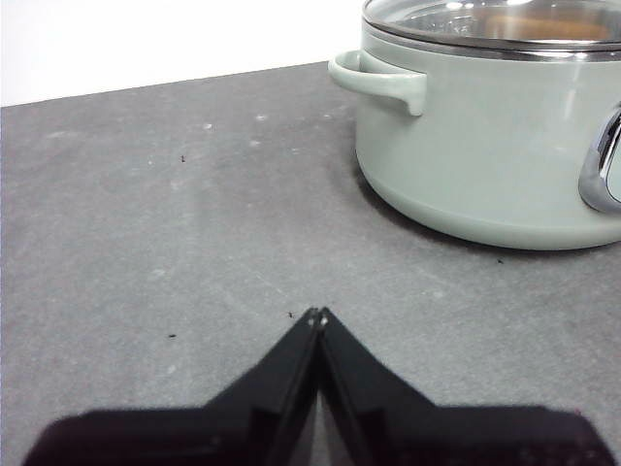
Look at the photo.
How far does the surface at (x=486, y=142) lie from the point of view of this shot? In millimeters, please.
249
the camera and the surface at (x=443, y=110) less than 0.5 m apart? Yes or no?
yes
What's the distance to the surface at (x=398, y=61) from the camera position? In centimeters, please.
26.2
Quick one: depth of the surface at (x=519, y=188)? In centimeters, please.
25.6
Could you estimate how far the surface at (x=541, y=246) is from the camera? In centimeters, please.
28.2
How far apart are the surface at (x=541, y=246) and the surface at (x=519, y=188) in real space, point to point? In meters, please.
0.050
